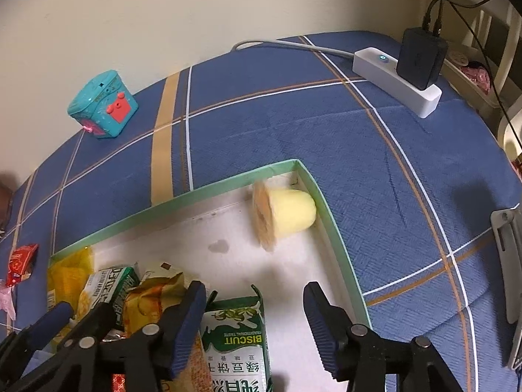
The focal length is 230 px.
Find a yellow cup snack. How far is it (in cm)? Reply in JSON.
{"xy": [283, 212], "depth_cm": 14.0}
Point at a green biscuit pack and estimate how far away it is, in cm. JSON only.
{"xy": [235, 343], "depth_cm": 12.1}
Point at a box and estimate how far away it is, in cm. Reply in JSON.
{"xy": [326, 210], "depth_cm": 13.9}
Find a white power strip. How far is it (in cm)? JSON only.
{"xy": [396, 77], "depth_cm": 17.5}
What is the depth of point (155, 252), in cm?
18.6
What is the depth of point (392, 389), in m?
0.108
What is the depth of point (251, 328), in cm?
12.4
